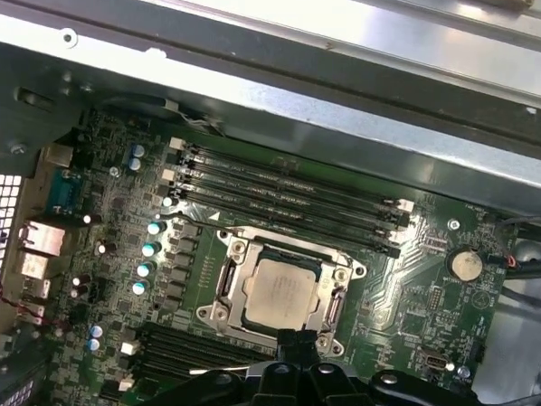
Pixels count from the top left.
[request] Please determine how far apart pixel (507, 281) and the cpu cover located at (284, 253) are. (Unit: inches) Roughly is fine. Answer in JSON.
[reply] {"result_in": 6}
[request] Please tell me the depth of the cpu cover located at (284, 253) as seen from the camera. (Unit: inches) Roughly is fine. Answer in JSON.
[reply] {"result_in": 9}
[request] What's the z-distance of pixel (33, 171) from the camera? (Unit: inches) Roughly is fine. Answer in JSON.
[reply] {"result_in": 8}
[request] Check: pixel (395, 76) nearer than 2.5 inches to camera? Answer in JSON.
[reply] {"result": false}
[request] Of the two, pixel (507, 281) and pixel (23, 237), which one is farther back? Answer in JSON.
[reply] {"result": "pixel (507, 281)"}
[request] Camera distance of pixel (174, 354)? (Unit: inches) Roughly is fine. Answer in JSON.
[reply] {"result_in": 10}
